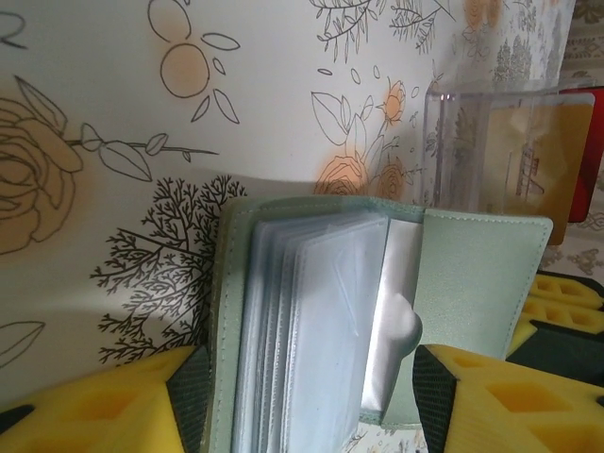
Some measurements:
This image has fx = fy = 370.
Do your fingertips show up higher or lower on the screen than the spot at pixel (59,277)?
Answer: Lower.
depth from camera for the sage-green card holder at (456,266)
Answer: 14.2cm.
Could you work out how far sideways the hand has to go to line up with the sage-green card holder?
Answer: Right 5.6cm.
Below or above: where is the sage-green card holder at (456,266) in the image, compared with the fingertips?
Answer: Above.
